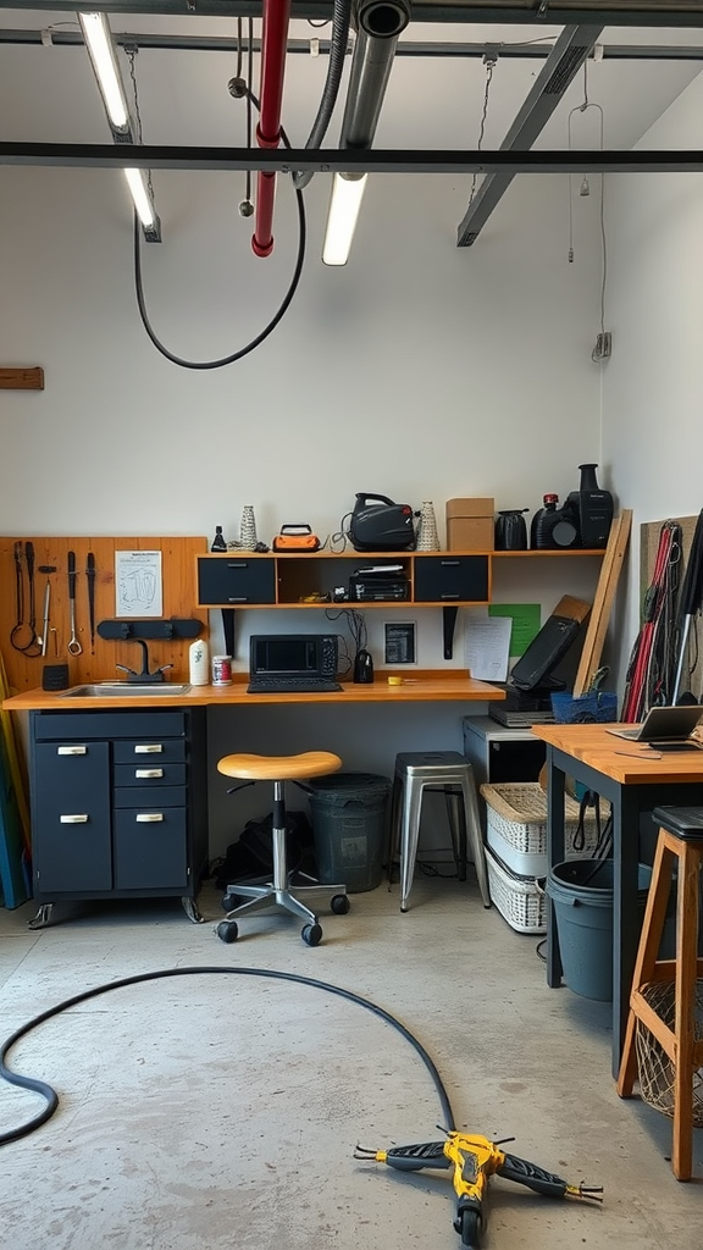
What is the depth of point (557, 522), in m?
3.95
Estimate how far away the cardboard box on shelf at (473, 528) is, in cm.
394.1
